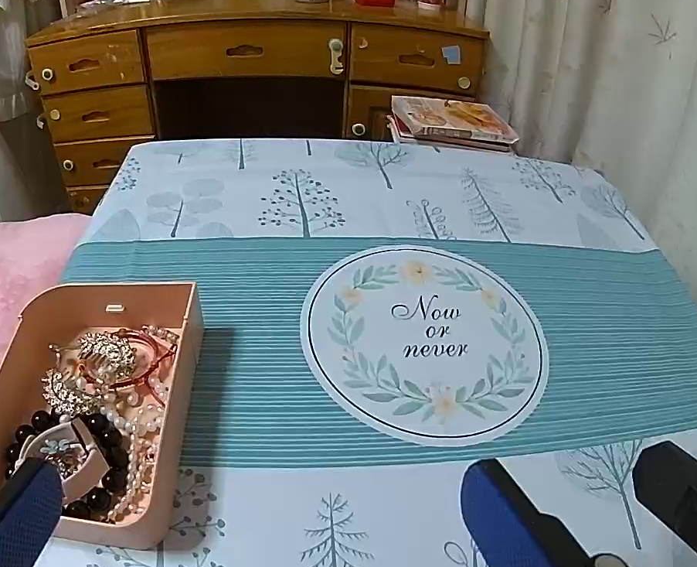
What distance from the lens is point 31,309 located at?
0.965 ft

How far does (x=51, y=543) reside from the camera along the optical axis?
0.21 m

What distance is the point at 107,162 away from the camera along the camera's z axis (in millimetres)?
1218

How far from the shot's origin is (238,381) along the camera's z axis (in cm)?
32.4

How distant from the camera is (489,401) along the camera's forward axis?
334mm

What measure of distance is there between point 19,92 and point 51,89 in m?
0.13

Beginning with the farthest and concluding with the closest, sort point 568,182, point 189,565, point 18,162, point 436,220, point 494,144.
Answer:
point 18,162 → point 494,144 → point 568,182 → point 436,220 → point 189,565

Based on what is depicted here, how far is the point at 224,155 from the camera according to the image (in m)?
0.56

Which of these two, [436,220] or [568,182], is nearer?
[436,220]

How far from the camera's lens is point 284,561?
23.6cm

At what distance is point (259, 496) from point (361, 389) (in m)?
0.10

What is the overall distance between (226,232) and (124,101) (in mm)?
912

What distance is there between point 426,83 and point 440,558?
111.2 centimetres

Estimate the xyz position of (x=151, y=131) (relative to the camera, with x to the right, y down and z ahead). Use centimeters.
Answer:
(-51.5, -42.4, 116.8)

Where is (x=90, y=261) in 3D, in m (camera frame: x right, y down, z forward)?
(-0.242, -0.025, 0.404)

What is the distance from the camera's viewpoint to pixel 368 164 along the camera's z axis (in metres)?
0.56

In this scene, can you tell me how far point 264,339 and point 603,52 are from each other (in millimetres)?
707

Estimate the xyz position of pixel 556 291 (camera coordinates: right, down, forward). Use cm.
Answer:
(20.4, 0.3, 43.3)

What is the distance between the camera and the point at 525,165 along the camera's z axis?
2.034ft

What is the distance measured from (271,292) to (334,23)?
35.03 inches

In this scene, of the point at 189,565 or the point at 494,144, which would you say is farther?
the point at 494,144

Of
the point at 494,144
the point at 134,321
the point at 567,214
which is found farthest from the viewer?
the point at 494,144

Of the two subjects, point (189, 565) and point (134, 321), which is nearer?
point (189, 565)
